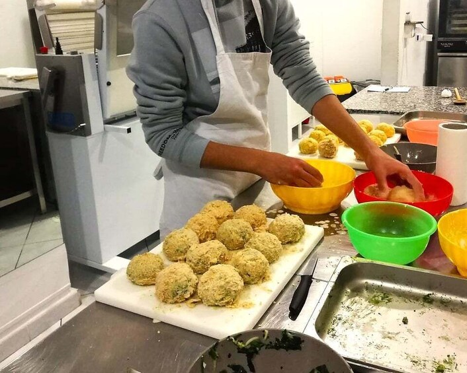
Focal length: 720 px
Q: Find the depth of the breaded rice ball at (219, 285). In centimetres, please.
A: around 151.6 cm
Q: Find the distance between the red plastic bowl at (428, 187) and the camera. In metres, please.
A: around 1.984 m
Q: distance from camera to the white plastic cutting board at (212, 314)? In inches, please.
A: around 59.6 in
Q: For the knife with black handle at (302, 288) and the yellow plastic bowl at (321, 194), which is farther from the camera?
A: the yellow plastic bowl
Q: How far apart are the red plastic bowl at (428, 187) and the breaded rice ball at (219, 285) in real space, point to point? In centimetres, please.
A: around 76.3 cm
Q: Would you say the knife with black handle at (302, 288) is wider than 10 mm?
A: yes
